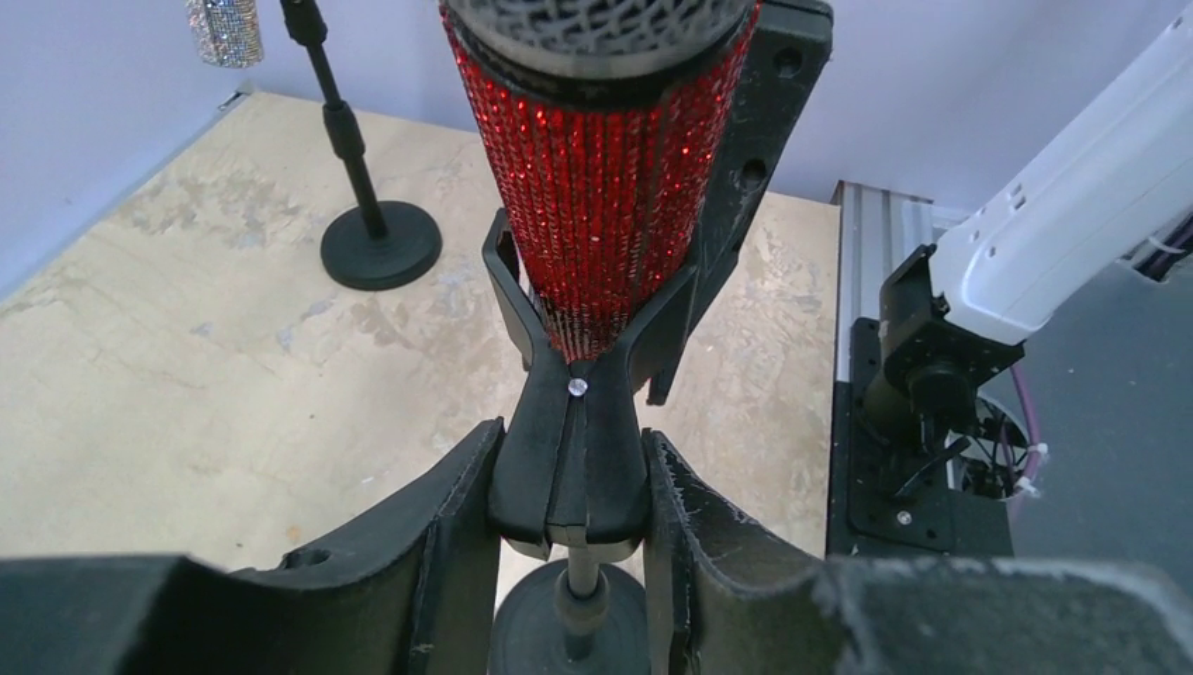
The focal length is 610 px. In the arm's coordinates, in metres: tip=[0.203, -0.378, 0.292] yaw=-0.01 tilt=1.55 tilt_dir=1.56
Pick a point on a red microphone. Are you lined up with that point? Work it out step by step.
Red microphone: at (598, 76)
Spot straight below the gripper: (573, 441)
Gap right in the picture ≈ 0.004 m
Gap up in the picture ≈ -0.005 m, after correcting for the viewing angle (in raw pixels, the point is above the landing spot)
Picture right, in the arm's axes = (cos(yaw), sin(yaw)) = (cos(-0.01), sin(-0.01)) = (1.000, -0.010)
Picture up, in the arm's axes = (-sin(yaw), cos(yaw)) = (0.010, 1.000)
Move = gap right * picture right + gap up * picture up = 0.004 * (1.000, -0.010) + (-0.005) * (0.010, 1.000) = (0.004, -0.005) m
Target = tip + move = (0.203, -0.378) + (0.004, -0.005) = (0.207, -0.383) m
Distance to move = sqrt(0.004^2 + (-0.005)^2) = 0.006 m
Lined up (within 0.02 m)? 0.006 < 0.02, so yes
